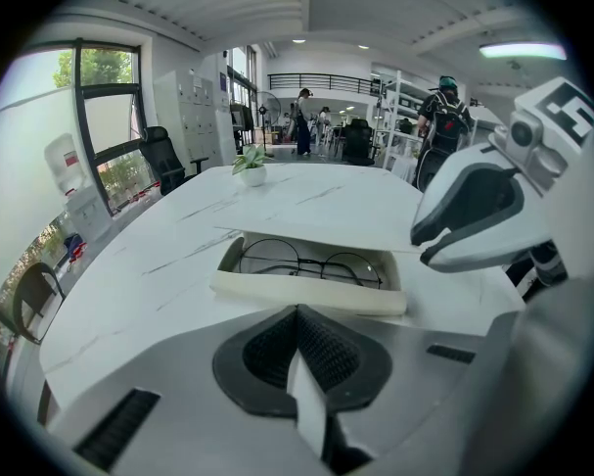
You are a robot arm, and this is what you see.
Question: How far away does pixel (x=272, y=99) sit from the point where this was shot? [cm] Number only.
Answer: 331.6

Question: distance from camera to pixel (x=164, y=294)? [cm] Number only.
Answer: 11.5

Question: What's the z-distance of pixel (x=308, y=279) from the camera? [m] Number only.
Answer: 0.119

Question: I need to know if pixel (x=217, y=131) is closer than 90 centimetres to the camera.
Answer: Nope.

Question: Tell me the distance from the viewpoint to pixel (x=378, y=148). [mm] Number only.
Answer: 2200

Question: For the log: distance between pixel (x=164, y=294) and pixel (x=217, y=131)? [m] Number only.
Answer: 2.988

